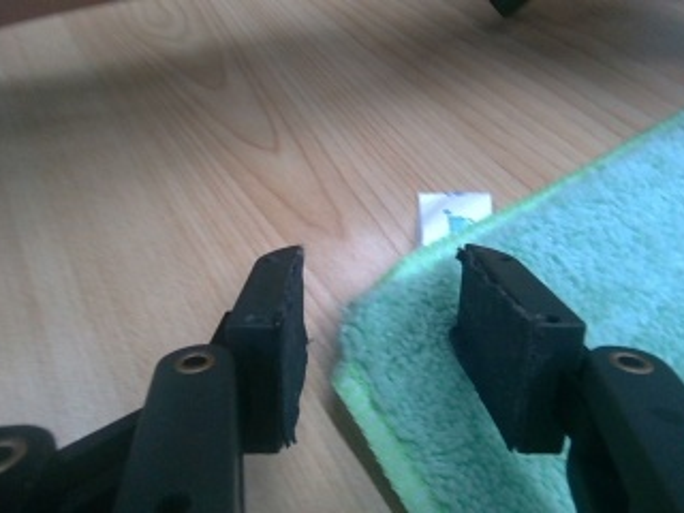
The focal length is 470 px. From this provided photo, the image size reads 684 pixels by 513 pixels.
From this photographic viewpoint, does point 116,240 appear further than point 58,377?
Yes

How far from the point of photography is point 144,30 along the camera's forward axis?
0.625ft

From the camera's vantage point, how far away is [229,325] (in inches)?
2.77

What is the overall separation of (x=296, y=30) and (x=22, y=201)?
0.383 feet

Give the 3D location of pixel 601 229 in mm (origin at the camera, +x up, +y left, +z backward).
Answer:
(7, -71, -127)

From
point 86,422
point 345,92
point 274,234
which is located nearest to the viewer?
point 86,422

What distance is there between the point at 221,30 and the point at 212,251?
10.8 centimetres

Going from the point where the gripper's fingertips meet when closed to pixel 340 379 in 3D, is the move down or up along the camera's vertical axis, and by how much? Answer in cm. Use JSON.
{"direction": "down", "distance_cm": 2.2}

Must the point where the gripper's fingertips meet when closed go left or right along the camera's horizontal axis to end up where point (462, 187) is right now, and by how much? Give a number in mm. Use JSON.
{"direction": "right", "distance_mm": 27}

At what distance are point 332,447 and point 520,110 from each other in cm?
12.2

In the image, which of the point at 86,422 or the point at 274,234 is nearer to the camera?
the point at 86,422

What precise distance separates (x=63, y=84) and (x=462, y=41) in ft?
0.498

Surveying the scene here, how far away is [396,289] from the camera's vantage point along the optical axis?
0.119 meters

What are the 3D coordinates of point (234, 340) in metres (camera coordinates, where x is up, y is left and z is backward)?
(-0.013, 0.016, -0.070)

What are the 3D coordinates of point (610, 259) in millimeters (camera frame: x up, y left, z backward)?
(-1, -71, -122)

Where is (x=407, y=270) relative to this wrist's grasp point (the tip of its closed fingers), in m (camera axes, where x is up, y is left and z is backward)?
(0.003, -0.008, -0.010)

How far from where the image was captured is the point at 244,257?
0.417ft

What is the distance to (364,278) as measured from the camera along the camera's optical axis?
0.400ft

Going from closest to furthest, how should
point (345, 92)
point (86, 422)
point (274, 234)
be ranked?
1. point (86, 422)
2. point (274, 234)
3. point (345, 92)

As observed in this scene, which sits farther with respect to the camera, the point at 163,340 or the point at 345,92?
the point at 345,92

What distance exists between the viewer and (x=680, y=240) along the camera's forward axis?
4.88 inches

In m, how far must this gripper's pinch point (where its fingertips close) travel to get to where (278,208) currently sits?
0.042

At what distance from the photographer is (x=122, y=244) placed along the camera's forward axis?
5.17 inches

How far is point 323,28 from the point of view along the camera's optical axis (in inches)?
7.30

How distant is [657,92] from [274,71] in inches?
5.26

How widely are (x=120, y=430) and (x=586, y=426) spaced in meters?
0.064

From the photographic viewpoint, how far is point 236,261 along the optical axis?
0.127 m
